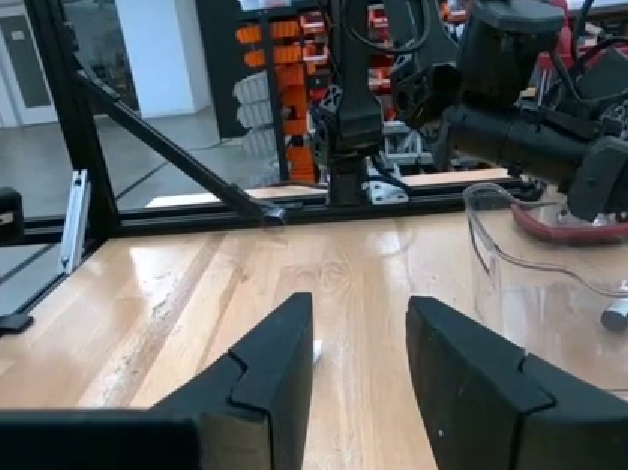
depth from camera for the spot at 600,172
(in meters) Maybe 0.326 m.
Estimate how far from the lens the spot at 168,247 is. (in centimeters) Approximately 66.3 cm.
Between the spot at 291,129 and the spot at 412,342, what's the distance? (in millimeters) Roughly 2682 mm in a straight line.
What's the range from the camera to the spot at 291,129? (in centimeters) 270.6 cm.
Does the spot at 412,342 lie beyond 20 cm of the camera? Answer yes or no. No
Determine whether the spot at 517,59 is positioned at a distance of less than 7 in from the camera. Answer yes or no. No
